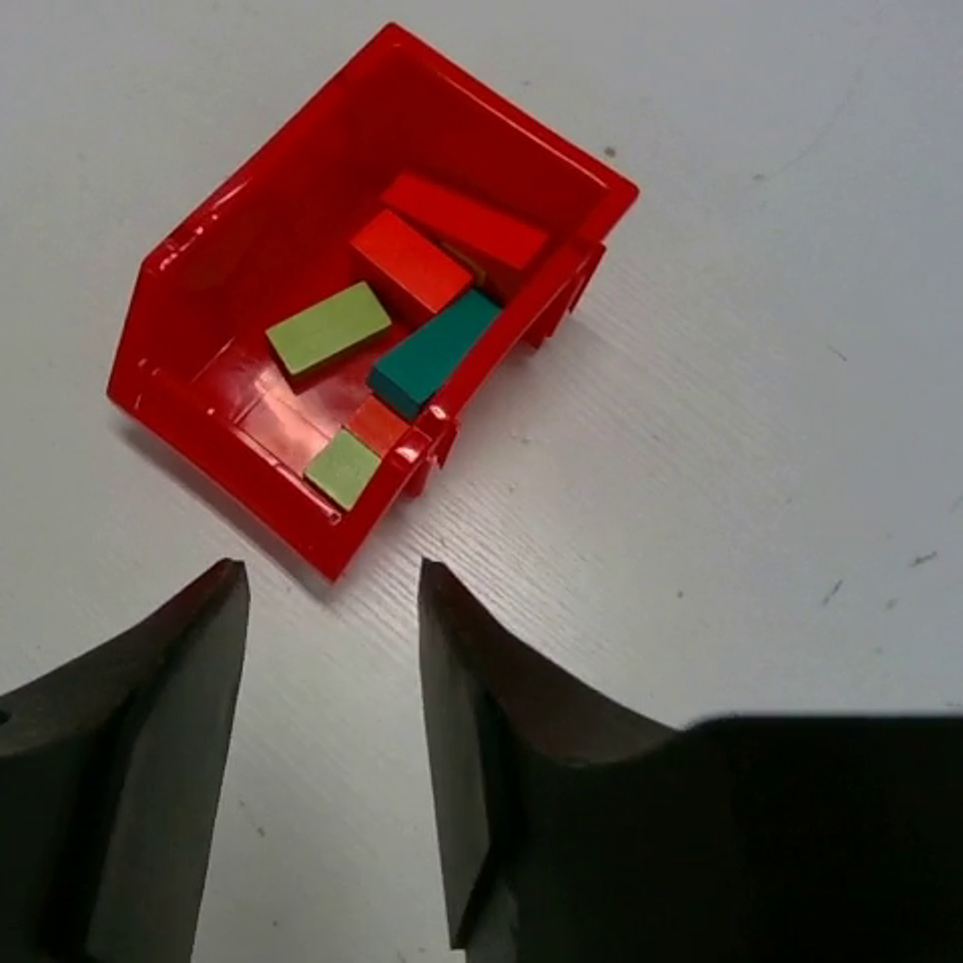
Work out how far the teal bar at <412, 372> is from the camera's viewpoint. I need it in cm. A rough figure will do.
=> 31
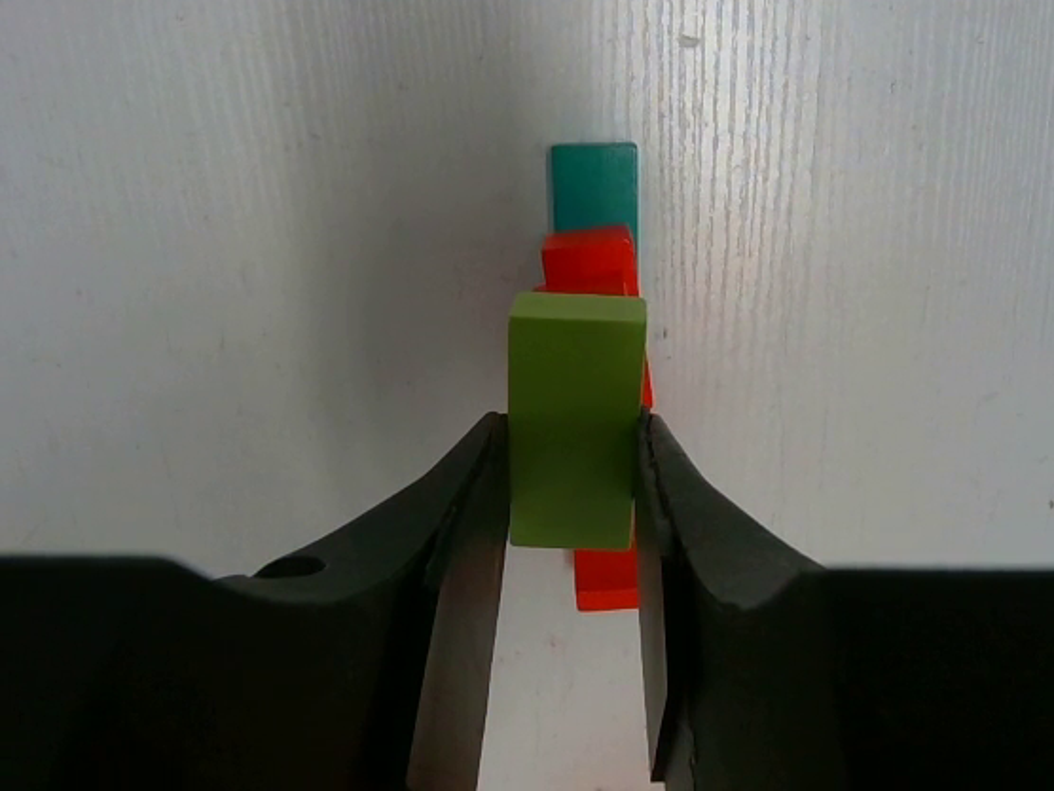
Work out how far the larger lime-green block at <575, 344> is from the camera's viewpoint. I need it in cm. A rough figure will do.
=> 13
